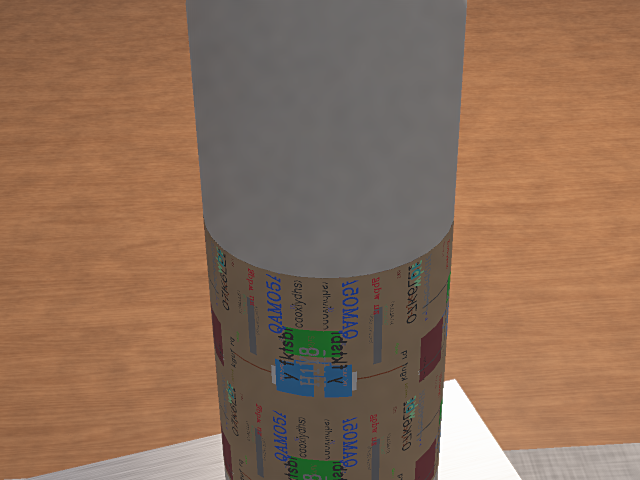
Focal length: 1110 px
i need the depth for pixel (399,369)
38.2 centimetres
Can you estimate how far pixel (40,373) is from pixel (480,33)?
169.3 centimetres
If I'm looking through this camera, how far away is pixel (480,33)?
303.9 centimetres
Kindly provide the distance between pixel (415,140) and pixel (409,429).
11.9 centimetres
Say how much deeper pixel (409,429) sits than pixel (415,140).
6.6 centimetres
